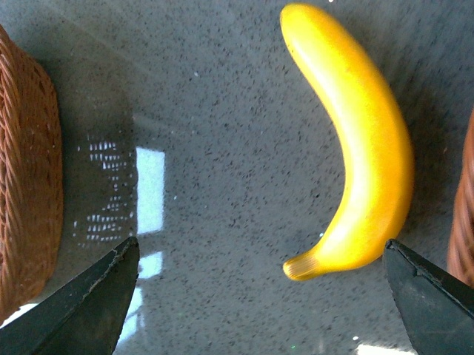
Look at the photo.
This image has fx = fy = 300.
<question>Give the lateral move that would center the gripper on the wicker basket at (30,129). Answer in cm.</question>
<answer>left 18.4 cm</answer>
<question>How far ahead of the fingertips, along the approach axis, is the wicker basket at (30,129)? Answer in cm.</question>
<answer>16.0 cm</answer>
